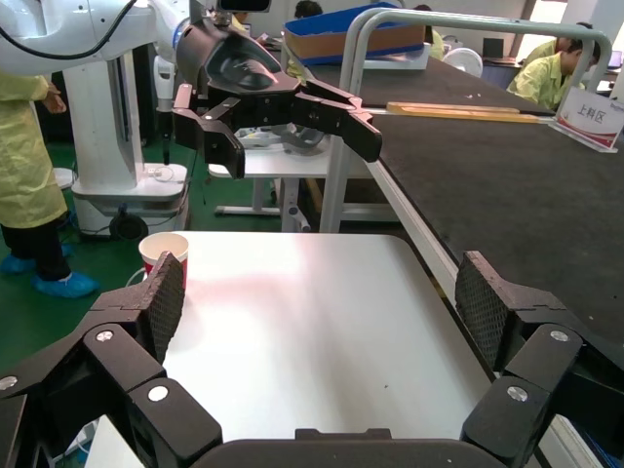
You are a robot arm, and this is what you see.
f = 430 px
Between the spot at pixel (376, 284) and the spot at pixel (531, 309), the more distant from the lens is the spot at pixel (376, 284).
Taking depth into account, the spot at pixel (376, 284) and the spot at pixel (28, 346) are 140 cm apart.
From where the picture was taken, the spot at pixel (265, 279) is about 77 cm away.
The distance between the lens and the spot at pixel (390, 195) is 70 cm.
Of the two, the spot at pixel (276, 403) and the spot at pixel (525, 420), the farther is the spot at pixel (276, 403).
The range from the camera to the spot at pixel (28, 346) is 150 cm.
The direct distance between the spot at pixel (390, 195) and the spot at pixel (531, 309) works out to 59 cm.
